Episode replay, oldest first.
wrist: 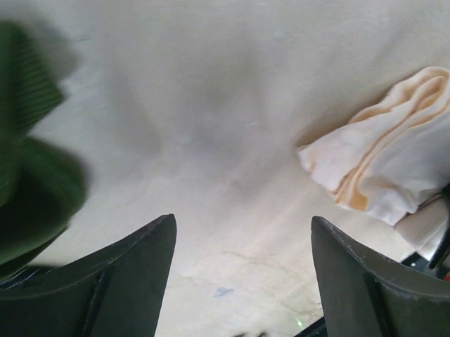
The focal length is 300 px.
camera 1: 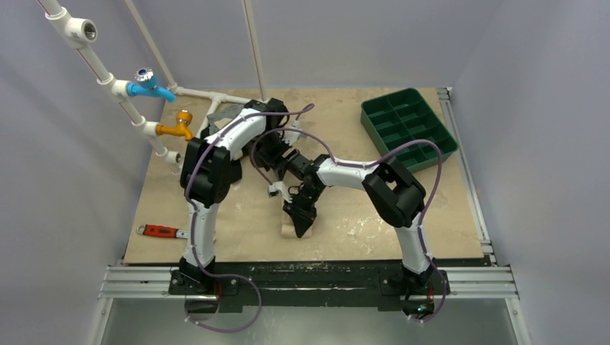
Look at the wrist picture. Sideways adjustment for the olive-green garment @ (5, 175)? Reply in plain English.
About 76 mm to the left.
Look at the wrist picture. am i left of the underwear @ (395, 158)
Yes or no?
Yes.
